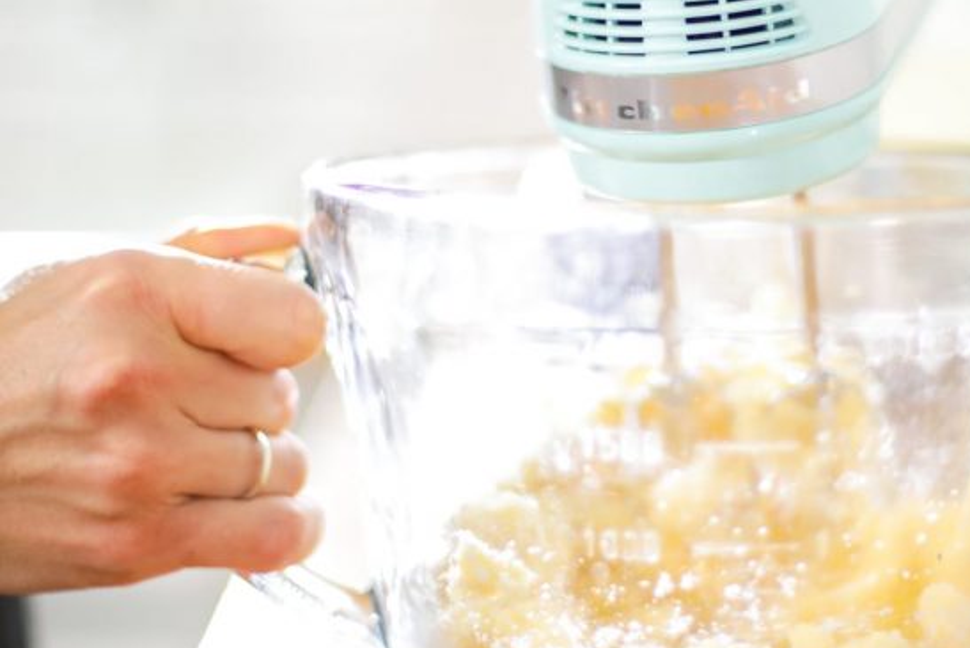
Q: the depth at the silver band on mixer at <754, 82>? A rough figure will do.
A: 26 inches
